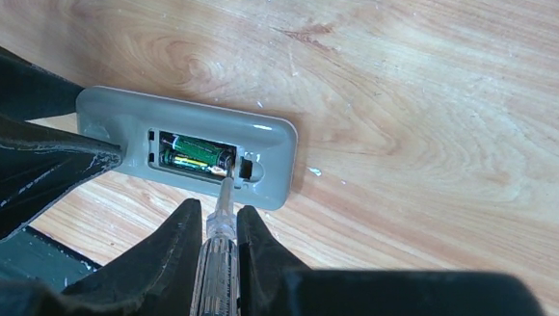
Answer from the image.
**Estimate depth: the point at (495, 251). Report lengths in centimetres. Round it. Just the number.**
22

**Depth to the point at (5, 95), please. Report lengths in centimetres. Round it. Just the number.**
21

**Depth to the point at (7, 84), please. Report lengths in centimetres. Round it. Just the number.**
20

